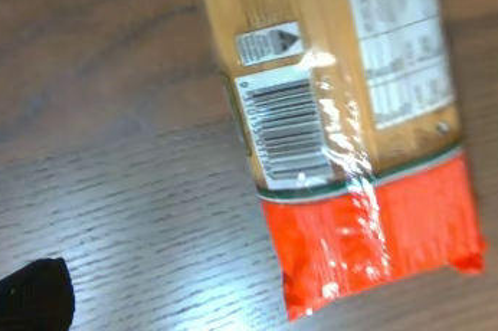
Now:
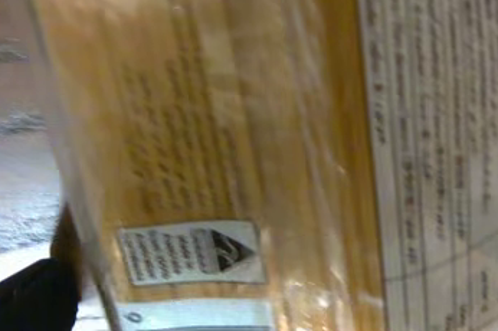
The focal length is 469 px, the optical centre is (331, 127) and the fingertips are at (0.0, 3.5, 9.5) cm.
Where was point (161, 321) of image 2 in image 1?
[257, 85]
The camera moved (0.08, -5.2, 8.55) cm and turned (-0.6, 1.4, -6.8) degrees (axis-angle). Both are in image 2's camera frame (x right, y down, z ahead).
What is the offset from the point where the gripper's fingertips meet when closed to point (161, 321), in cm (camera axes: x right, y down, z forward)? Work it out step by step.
Same point in image 1: (257, 85)
Lens distortion: small
Without the rotation = (257, 85) rotated by (0.6, -1.4, 6.8) degrees = (251, 71)
Parallax in y = 71 - 321 = -250 px
Pixels from centre = 71 - 127 = -56 px
Depth = (focal length * move down - pixels from centre * move ahead) / parallax = (469 * (-5.2) - (-56) * 8.55) / (-250) = (-2438.8 - (-478.8)) / (-250) = -1960 / (-250) = 7.8 cm
Right of the camera = (x - centre x) * depth / focal length = (161 - 331) * 7.8 / 469 = -2.8 cm
Down from the camera = (y - centre y) * depth / focal length = (321 - 127) * 7.8 / 469 = 3.2 cm
Offset = (right, down, depth) - fingertips = (-2.8, 3.2, 7.8) - (0.0, 3.5, 9.5) = (-2.8, -0.3, -1.7) cm
Between the fingers? maybe
